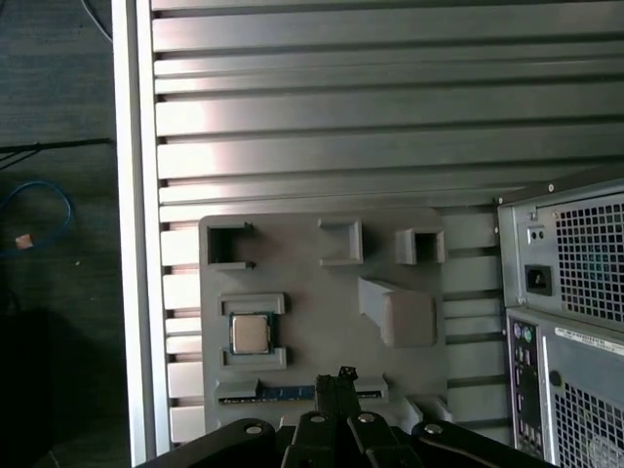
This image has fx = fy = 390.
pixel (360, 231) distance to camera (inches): 12.3
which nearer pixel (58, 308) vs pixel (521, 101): pixel (521, 101)
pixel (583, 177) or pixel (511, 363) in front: pixel (583, 177)
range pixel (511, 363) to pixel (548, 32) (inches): 12.3
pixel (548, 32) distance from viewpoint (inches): 14.4
